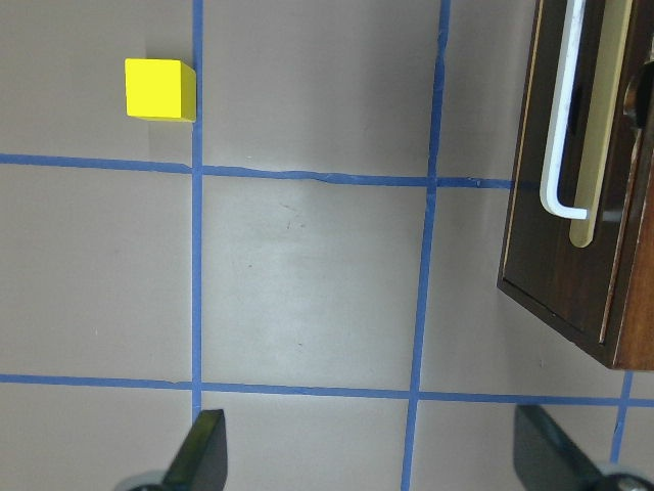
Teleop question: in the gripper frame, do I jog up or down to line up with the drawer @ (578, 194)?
up
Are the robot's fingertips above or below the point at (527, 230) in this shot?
Below
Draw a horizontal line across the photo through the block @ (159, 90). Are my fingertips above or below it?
Below
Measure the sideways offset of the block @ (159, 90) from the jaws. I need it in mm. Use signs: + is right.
-165
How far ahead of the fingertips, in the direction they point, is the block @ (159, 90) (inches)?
10.9
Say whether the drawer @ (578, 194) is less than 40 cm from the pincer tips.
Yep
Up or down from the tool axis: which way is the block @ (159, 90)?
up
